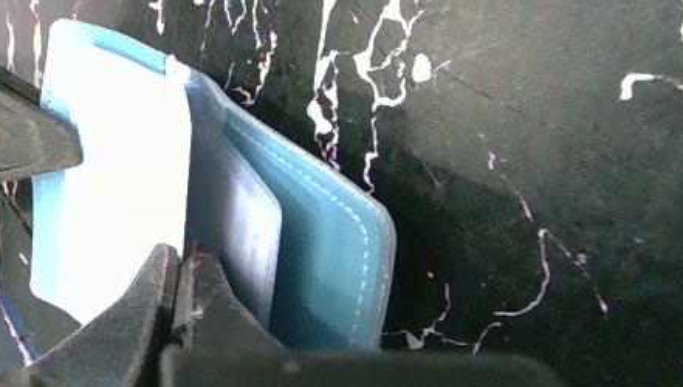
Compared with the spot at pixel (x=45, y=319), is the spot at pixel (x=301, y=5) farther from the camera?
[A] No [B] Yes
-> A
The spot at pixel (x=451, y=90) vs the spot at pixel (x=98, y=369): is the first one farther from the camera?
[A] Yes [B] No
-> A
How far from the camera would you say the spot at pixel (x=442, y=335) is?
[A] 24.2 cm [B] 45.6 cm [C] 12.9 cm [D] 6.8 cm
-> C
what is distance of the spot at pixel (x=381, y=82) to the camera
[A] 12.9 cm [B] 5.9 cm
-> A
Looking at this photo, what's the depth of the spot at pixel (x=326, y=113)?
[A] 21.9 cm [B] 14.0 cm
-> B
